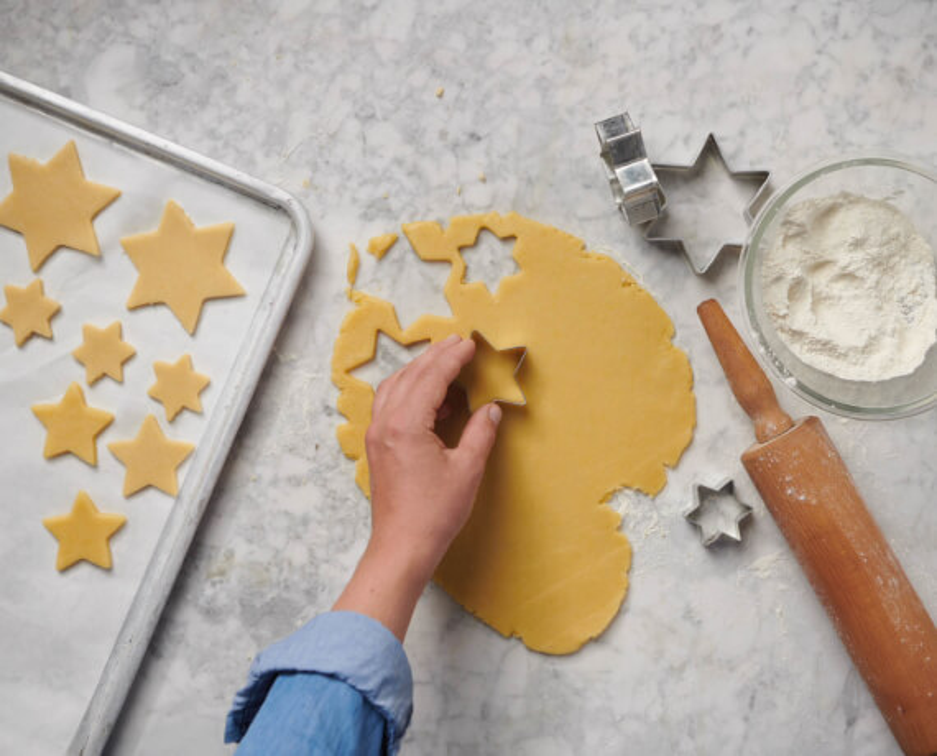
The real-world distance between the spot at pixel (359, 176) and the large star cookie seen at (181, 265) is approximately 141 millimeters.
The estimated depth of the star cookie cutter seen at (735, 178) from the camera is 732 millimeters.
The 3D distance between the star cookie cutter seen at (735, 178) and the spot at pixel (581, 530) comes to 265 millimeters.
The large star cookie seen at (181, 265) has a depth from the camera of 749 millimeters.
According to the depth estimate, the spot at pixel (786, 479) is 681 millimeters from the camera.
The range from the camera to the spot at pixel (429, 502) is 690 millimeters.
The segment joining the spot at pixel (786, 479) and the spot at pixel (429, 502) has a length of 230 millimeters.
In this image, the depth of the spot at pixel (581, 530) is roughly 725 millimeters.
